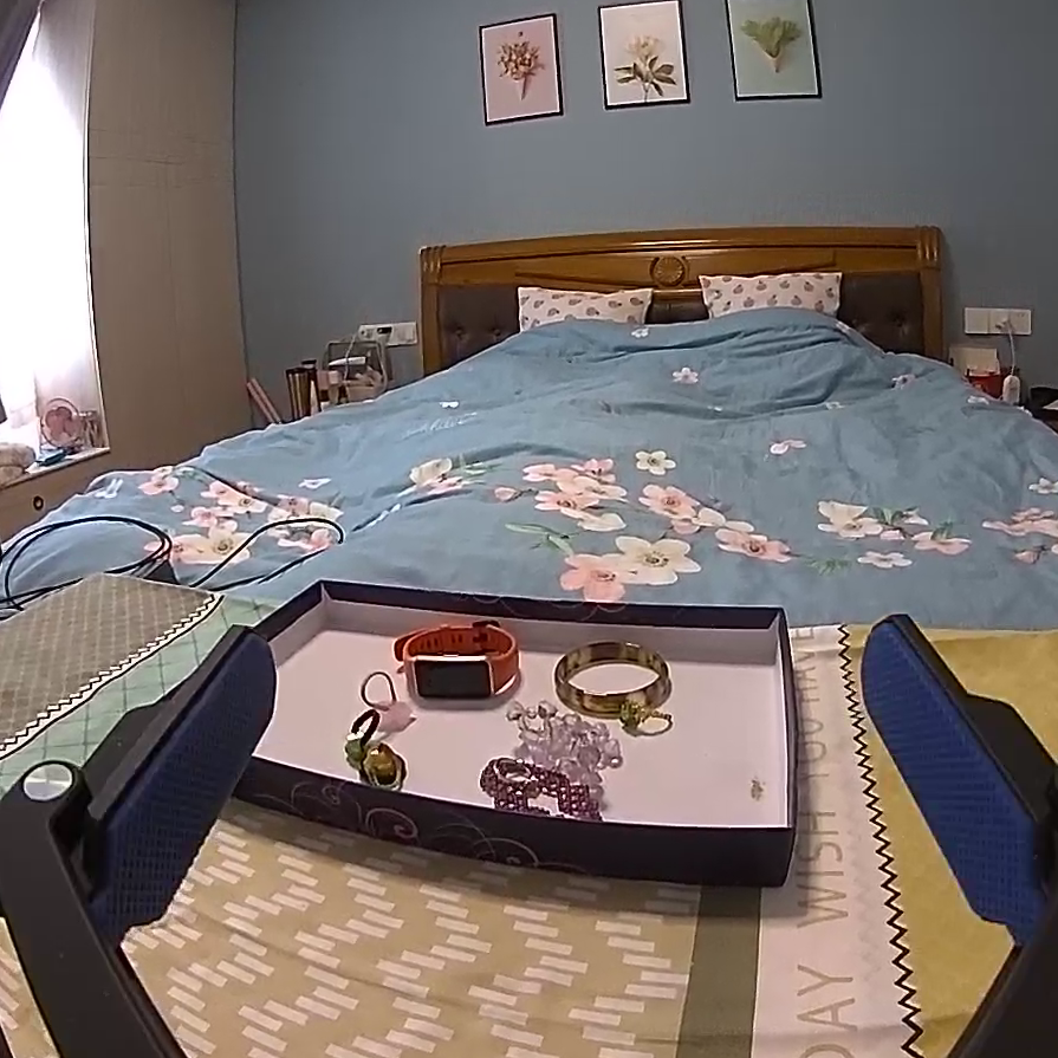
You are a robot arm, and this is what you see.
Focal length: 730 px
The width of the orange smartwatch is 64 mm.
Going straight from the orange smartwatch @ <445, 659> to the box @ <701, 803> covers 157 mm.
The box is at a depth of 281 mm.
